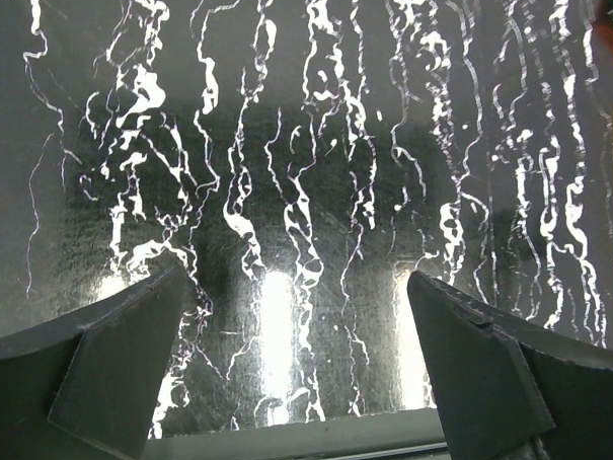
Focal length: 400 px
Please tell me the depth of the point at (506, 10) as seen from the camera. A rough figure will do. ~467 millimetres
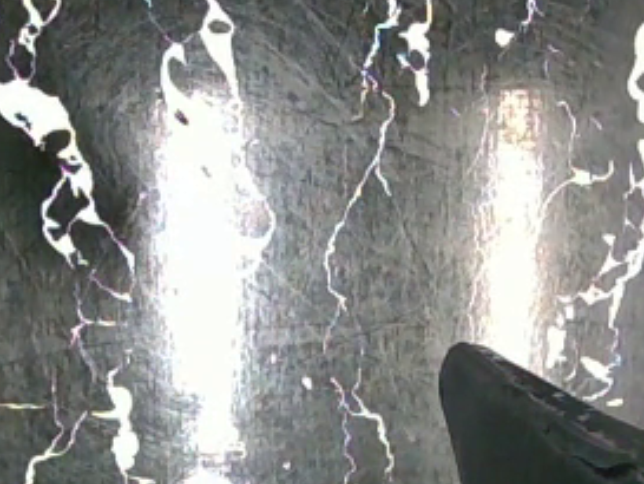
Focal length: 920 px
Please tell me the depth of the point at (633, 218) as seen from the camera. A rough figure will do. ~346 millimetres
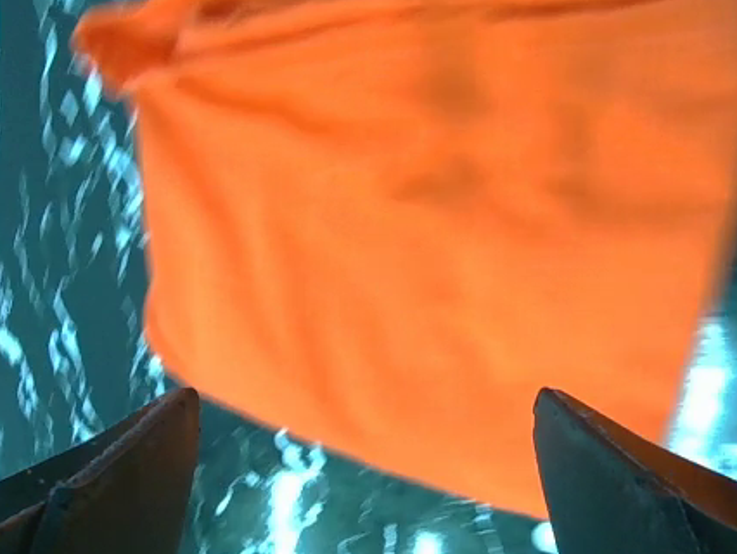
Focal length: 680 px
Please tell me the depth of the point at (170, 241) as seen from the camera. A rough figure will do. ~298 millimetres
